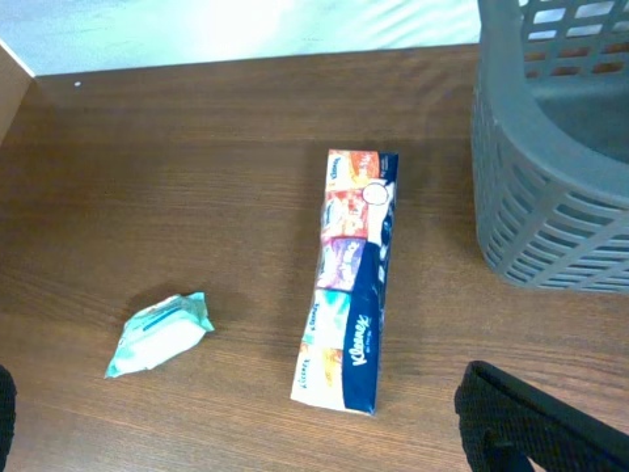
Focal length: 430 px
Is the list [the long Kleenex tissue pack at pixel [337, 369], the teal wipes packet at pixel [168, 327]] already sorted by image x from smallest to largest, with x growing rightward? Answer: no
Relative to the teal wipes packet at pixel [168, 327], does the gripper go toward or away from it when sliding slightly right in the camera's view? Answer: away from
